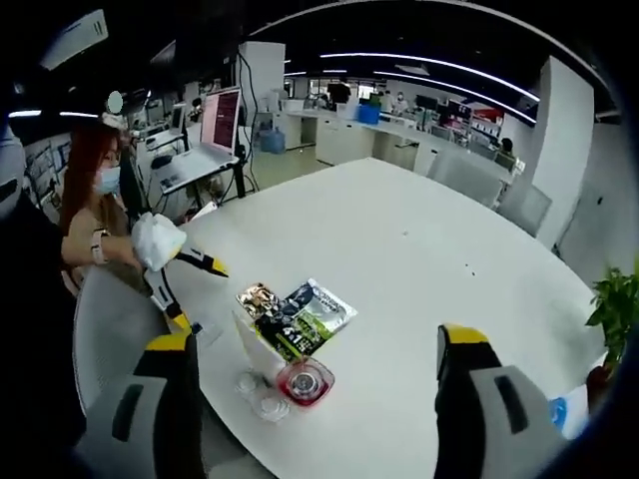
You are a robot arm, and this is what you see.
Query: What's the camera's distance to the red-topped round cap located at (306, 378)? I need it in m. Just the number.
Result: 0.133
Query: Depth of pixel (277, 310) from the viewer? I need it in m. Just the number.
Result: 0.355
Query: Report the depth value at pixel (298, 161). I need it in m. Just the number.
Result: 3.096
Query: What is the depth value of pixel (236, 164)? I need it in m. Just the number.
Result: 0.611
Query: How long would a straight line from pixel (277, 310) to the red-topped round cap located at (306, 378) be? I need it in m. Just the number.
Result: 0.233
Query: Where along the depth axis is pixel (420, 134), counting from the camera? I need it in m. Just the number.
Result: 2.493
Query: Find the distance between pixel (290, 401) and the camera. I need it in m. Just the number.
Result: 0.149
